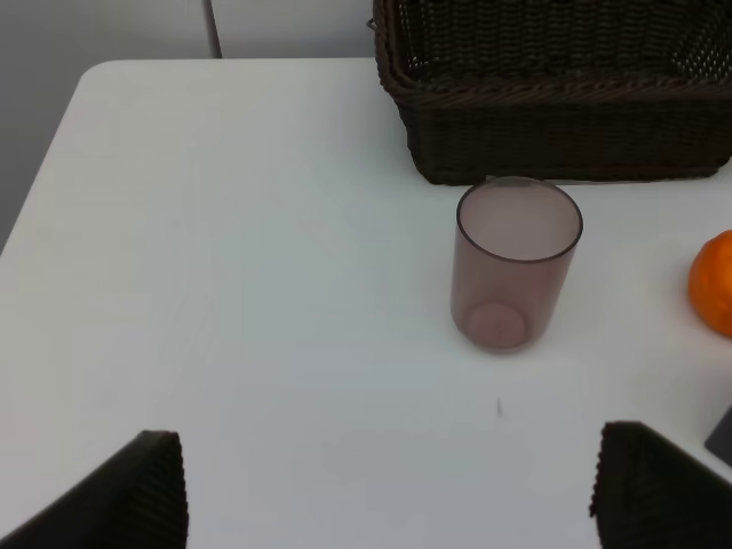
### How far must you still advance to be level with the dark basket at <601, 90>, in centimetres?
about 36.1 centimetres

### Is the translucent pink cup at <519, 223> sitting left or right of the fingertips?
right

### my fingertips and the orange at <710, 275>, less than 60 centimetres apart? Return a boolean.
true

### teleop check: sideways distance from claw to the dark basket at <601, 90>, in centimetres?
right by 14.7 centimetres

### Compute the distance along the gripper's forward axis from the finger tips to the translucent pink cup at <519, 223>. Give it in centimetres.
about 28.4 centimetres

